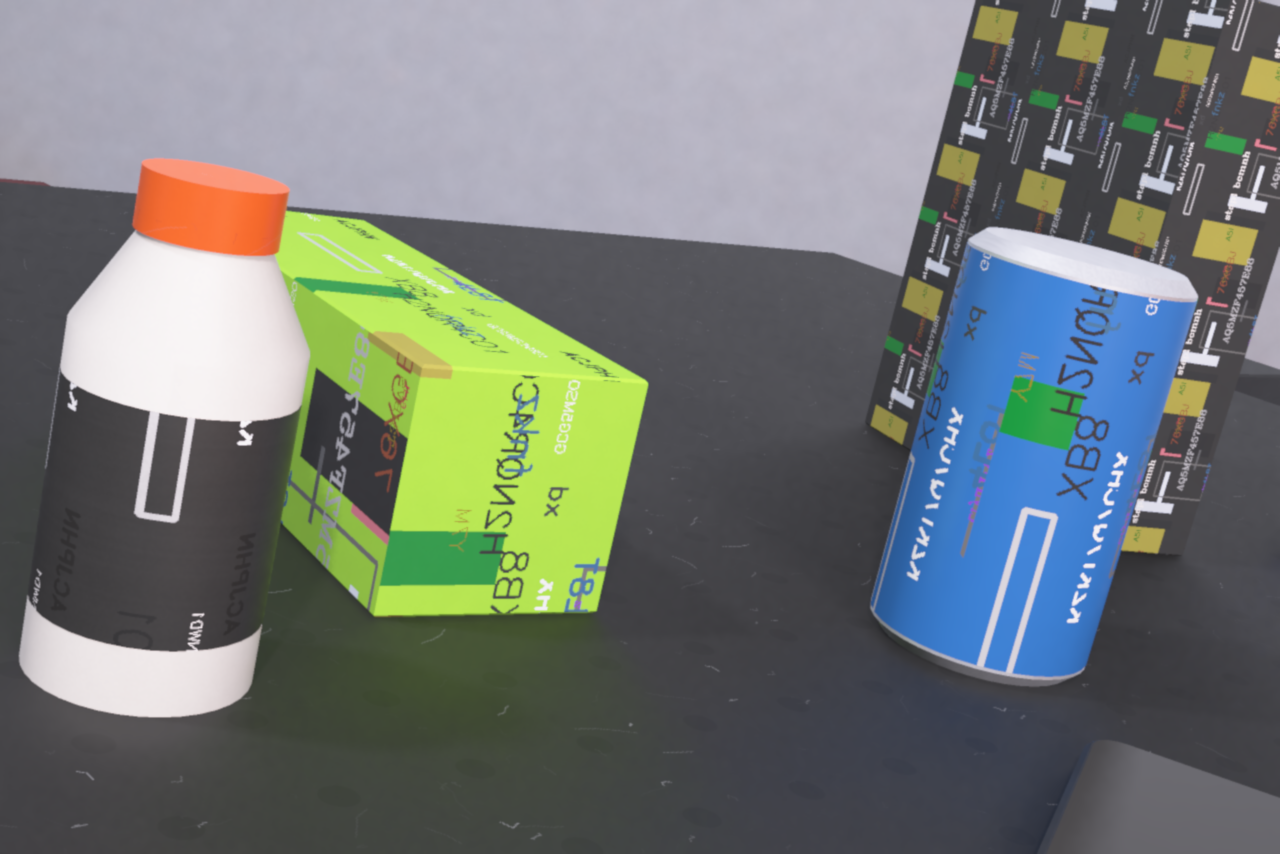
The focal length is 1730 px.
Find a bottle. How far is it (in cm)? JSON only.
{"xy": [169, 454], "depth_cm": 34.6}
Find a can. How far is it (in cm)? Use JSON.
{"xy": [1029, 455], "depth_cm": 47.6}
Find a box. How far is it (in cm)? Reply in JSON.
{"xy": [447, 435], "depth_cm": 43.3}
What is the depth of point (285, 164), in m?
3.530
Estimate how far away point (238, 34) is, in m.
3.488
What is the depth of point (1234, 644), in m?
0.584
